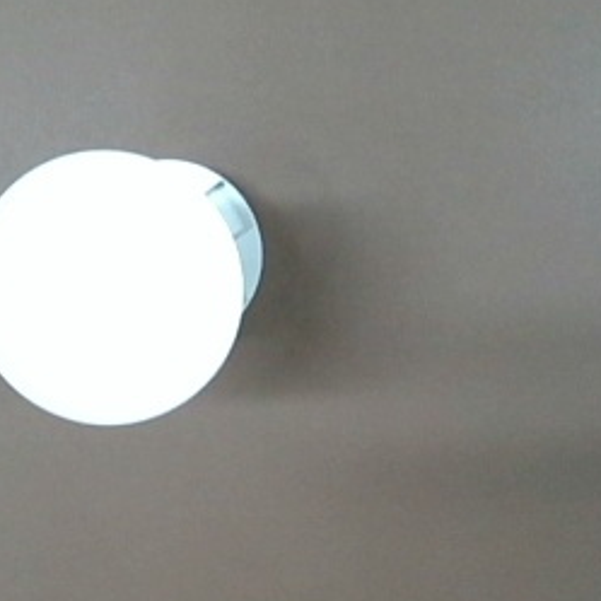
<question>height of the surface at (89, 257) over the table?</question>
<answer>9.0 inches.</answer>
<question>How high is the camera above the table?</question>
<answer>24.4 inches.</answer>
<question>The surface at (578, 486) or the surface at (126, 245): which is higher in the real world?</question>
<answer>The surface at (126, 245).</answer>
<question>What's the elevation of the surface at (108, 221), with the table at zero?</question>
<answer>8.9 inches.</answer>
